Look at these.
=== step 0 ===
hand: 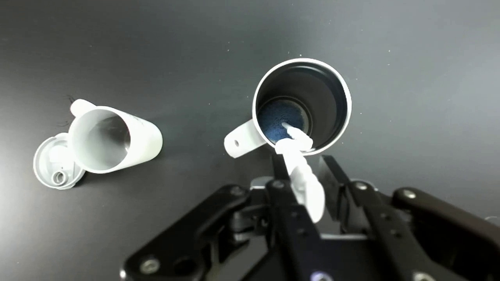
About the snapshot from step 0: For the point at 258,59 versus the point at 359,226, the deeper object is the point at 258,59.
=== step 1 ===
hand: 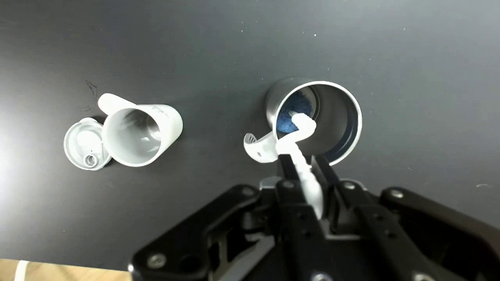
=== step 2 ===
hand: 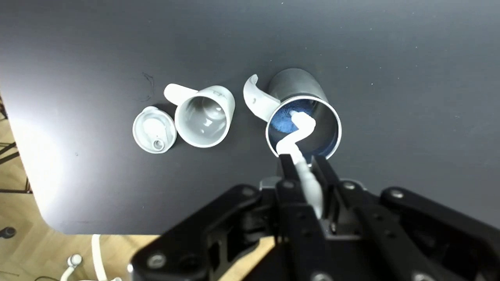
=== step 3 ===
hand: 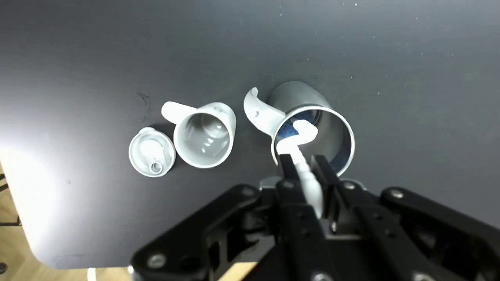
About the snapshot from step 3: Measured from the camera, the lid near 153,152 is 54.1 cm away.
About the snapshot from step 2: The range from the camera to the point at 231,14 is 50.1 cm.
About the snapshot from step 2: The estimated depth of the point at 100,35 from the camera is 52.9 cm.
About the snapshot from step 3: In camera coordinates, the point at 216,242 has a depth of 9.8 cm.
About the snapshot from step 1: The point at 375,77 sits 48.8 cm from the camera.
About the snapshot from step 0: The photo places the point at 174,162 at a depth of 48.7 cm.
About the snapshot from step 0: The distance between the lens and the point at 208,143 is 48.5 cm.
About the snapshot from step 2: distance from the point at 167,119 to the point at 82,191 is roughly 28.3 cm
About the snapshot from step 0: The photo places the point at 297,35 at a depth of 47.8 cm.
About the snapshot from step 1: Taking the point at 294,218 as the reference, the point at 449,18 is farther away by 37.0 cm.
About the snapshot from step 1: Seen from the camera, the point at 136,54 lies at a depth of 49.2 cm.
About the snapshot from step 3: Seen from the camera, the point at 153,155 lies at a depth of 54.2 cm.
